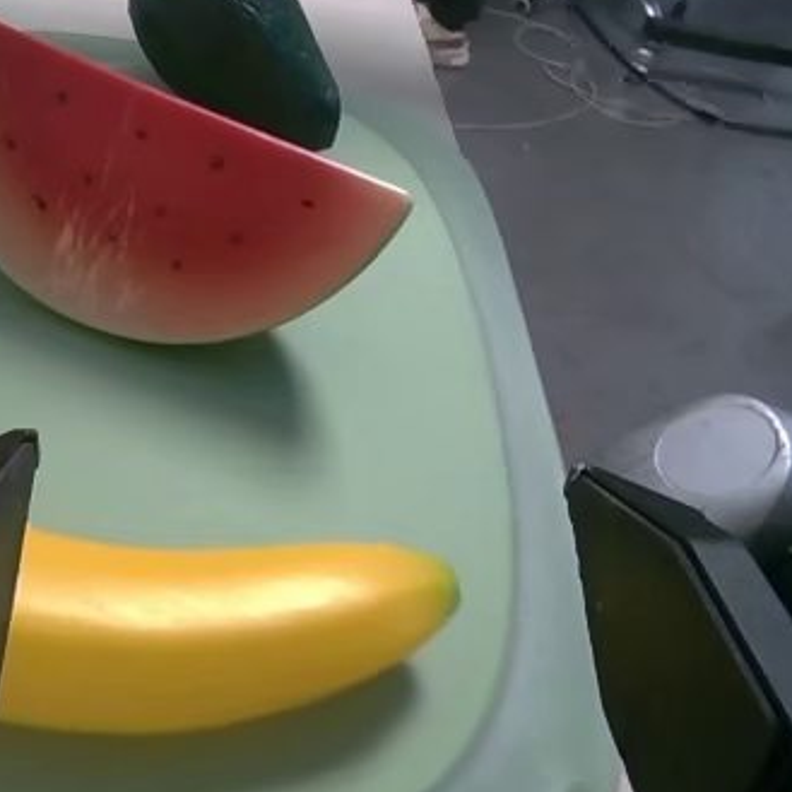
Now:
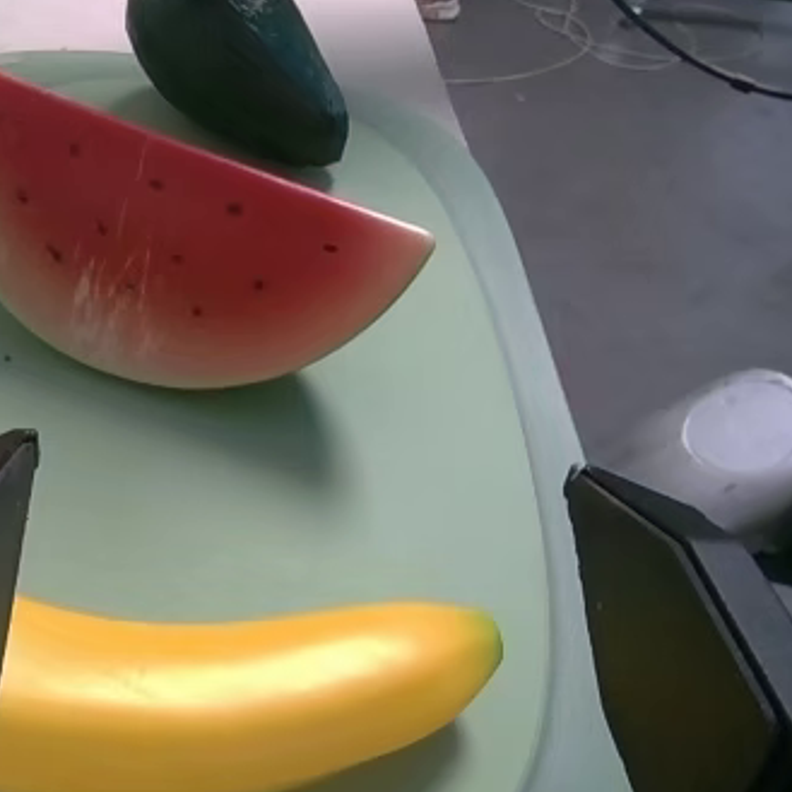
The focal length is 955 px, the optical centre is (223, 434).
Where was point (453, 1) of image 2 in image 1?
[463, 49]
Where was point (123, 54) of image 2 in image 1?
[124, 38]
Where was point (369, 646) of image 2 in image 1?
[324, 579]
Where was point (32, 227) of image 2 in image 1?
[18, 172]
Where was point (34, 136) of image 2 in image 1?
[24, 79]
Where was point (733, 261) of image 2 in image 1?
[728, 314]
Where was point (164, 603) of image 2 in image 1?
[126, 542]
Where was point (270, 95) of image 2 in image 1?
[264, 76]
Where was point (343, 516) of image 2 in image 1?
[310, 474]
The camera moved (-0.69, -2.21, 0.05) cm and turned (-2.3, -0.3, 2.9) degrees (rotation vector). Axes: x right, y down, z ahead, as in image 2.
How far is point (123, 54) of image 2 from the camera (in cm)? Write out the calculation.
Match in image 1: (124, 38)
Lens distortion: small
With the camera's turn undone = (124, 38) rotated by (2.3, 0.3, -2.9) degrees = (106, -2)
Disparity in y = -2 - 54 = -56 px
Pixels from centre = -2 - 434 = -436 px
Depth = (focal length × move down - pixels from centre × move ahead) / disparity = (955 × (-2.21) - (-436) × 0.05) / (-56) = (-2110.55 - (-21.8)) / (-56) = -2088.75 / (-56) = 37.3 cm
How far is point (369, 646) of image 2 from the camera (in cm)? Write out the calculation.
Match in image 1: (324, 579)
Lens distortion: small
With the camera's turn undone = (324, 579) rotated by (2.3, 0.3, -2.9) degrees = (335, 535)
Disparity in y = 535 - 646 = -111 px
Pixels from centre = 535 - 434 = 101 px
Depth = (focal length × move down - pixels from centre × move ahead) / disparity = (955 × (-2.21) - 101 × 0.05) / (-111) = (-2110.55 - 5.05) / (-111) = -2115.6 / (-111) = 19.1 cm
